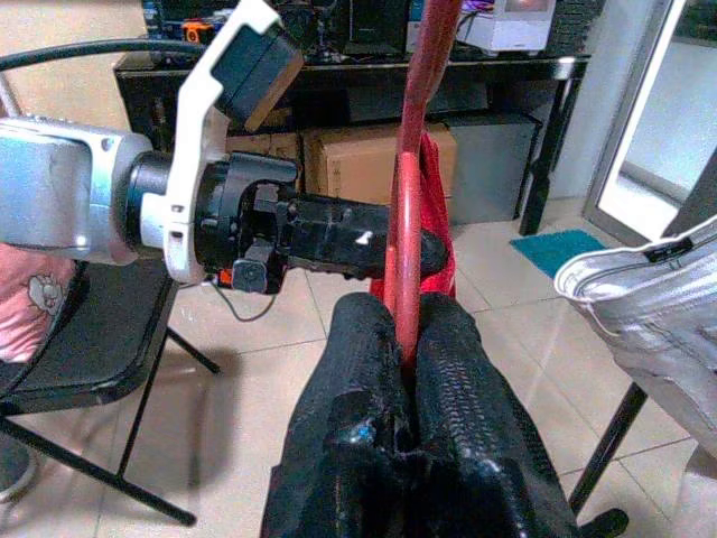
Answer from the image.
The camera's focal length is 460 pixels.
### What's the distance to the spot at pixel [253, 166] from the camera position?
186 millimetres or so.

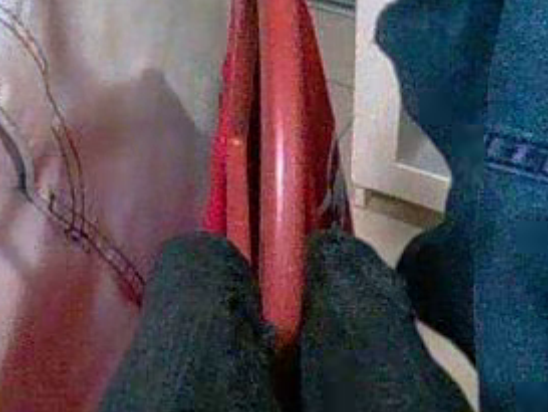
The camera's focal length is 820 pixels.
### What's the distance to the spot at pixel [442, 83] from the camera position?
363 millimetres or so.

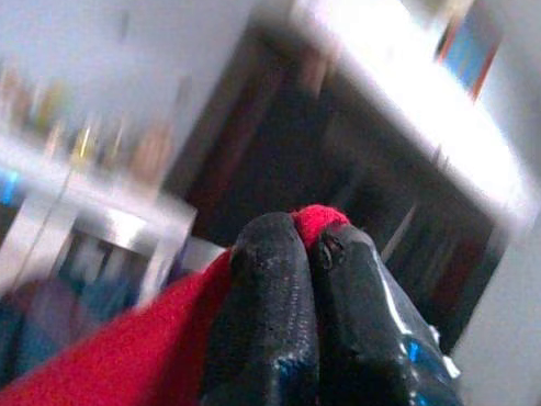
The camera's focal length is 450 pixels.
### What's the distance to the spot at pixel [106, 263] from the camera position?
1104 millimetres or so.

